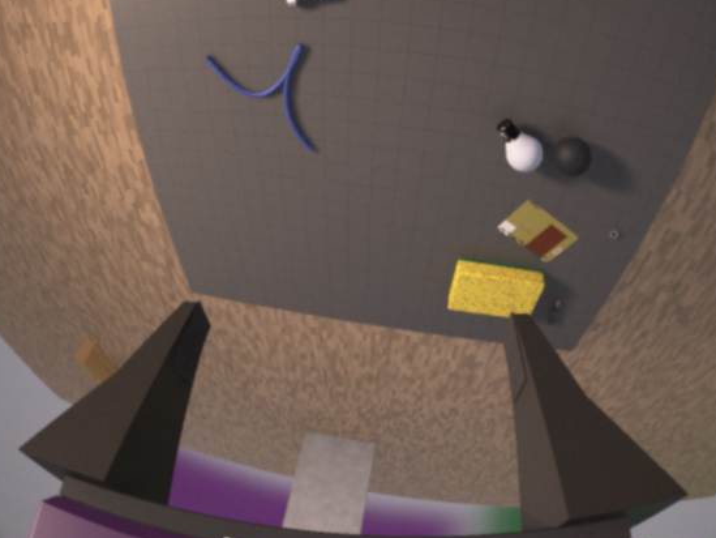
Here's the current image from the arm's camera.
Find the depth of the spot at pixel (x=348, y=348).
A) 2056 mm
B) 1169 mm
A) 2056 mm
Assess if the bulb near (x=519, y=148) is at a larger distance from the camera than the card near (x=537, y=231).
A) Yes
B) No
B) No
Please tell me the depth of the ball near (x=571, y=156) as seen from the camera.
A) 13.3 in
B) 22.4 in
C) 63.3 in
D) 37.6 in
A) 13.3 in
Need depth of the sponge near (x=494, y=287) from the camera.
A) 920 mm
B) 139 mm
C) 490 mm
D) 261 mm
C) 490 mm
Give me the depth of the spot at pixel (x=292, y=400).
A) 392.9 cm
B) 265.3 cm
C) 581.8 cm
B) 265.3 cm
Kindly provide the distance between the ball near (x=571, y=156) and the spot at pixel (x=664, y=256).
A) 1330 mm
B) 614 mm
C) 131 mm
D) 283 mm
A) 1330 mm
